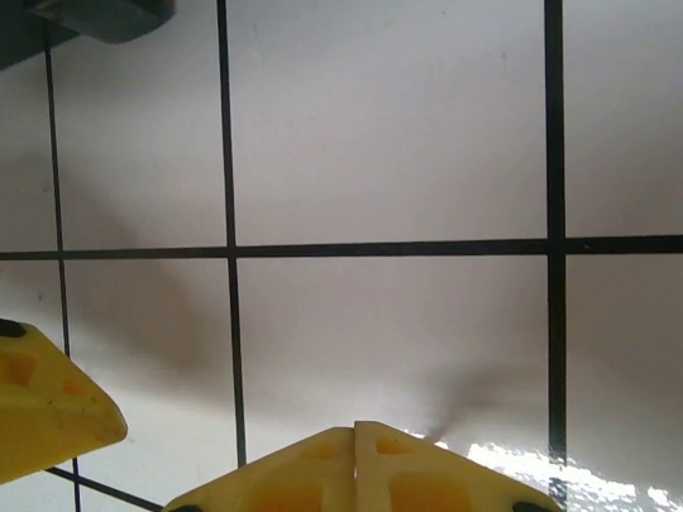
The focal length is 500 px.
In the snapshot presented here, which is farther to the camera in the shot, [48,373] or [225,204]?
[225,204]

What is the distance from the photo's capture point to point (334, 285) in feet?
0.48

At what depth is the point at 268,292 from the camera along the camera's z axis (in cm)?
15.9

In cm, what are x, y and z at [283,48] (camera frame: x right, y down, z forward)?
(-1.7, -6.2, 15.1)

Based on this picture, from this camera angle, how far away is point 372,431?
8.5 cm

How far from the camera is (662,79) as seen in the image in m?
0.10

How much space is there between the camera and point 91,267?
0.20m

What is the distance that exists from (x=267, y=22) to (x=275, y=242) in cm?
6.7

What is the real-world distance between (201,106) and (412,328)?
0.10 m

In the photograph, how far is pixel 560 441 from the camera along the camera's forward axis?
0.12 meters

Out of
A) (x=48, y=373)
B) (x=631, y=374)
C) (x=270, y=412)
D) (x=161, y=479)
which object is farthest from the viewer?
(x=161, y=479)

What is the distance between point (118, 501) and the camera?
204 mm

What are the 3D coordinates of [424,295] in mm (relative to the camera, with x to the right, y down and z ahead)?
(22, 10, 132)

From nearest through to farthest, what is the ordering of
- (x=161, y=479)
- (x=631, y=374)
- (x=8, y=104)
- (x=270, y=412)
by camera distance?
(x=631, y=374)
(x=270, y=412)
(x=161, y=479)
(x=8, y=104)

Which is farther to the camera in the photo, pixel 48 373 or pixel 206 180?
pixel 206 180

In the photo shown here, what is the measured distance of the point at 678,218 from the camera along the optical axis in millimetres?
103

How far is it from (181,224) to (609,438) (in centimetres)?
14.4

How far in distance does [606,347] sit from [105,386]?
187 millimetres

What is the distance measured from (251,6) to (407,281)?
0.10 meters

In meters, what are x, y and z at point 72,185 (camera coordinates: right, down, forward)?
(-0.112, -0.030, 0.208)

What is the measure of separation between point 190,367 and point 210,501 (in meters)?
0.12

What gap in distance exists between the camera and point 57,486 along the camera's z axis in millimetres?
228
